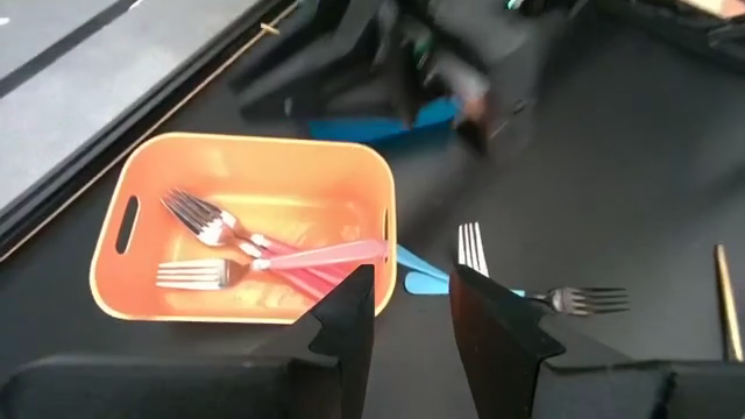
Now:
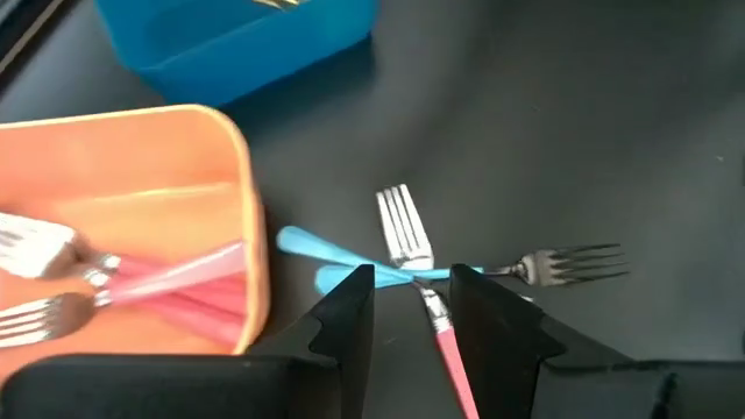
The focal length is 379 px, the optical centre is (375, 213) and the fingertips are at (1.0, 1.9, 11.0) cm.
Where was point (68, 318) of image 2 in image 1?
[225, 276]
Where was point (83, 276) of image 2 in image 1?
[240, 248]
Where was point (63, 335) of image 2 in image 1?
[221, 288]
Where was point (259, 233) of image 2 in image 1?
[393, 235]
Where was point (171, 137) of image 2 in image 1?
[333, 163]
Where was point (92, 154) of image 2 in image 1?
[272, 164]
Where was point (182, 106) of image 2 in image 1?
[351, 144]
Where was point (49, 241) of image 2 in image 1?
[217, 220]
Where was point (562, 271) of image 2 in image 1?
[582, 305]
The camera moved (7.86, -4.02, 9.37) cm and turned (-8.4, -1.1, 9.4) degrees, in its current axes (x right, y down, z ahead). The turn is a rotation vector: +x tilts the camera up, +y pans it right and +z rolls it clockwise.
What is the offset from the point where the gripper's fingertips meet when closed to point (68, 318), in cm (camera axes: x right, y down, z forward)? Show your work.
Same point in image 1: (225, 276)
Lens distortion: small
Corrected for the turn = (225, 276) rotated by (8.4, 1.1, -9.4) degrees = (243, 242)
Disparity in x = 243 - 68 = 175 px
Pixels from centre = 243 - 375 = -132 px
Depth = (focal length * move right - pixels from centre * move ahead) / disparity = (379 * 7.86 - (-132) * 9.37) / 175 = (2978.94 - (-1236.84)) / 175 = 4215.78 / 175 = 24.1 cm
Right of the camera ≈ -19.9 cm
Down from the camera ≈ 6.8 cm
Offset = (right, down, depth) - fingertips = (-19.9, 6.8, 24.1) - (1.0, 1.9, 11.0) = (-20.9, 4.9, 13.1) cm
Between the fingers? no
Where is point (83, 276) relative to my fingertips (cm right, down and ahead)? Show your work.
Same point in image 1: (240, 248)
Lens distortion: small
Corrected for the turn = (240, 248) rotated by (8.4, 1.1, -9.4) degrees = (252, 213)
Disparity in x = 252 - 83 = 169 px
Pixels from centre = 252 - 375 = -123 px
Depth = (focal length * move right - pixels from centre * move ahead) / disparity = (379 * 7.86 - (-123) * 9.37) / 169 = (2978.94 - (-1152.51)) / 169 = 4131.45 / 169 = 24.4 cm
Right of the camera ≈ -19.1 cm
Down from the camera ≈ 4.1 cm
Offset = (right, down, depth) - fingertips = (-19.1, 4.1, 24.4) - (1.0, 1.9, 11.0) = (-20.1, 2.2, 13.4) cm
Between the fingers? no
